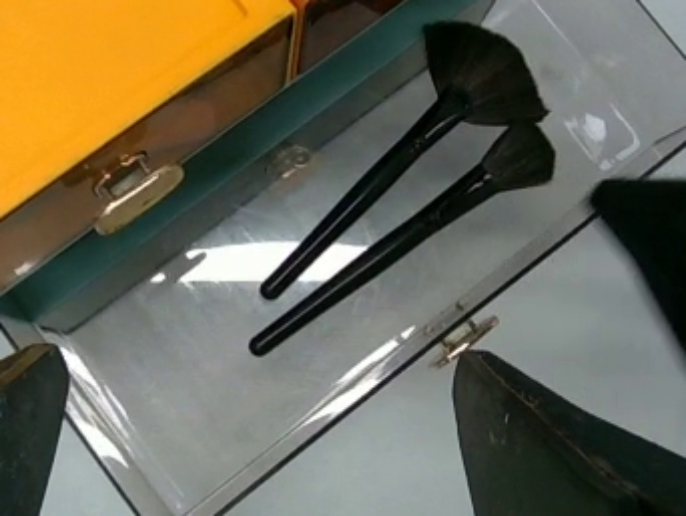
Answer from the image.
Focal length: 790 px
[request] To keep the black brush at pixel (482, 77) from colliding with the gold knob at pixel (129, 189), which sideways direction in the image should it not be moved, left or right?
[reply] left
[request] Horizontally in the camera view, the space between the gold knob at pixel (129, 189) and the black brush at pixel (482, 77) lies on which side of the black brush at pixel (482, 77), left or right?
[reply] left
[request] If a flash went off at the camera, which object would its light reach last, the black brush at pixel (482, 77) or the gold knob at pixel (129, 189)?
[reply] the black brush
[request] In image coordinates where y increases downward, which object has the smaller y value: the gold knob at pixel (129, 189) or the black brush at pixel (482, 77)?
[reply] the black brush
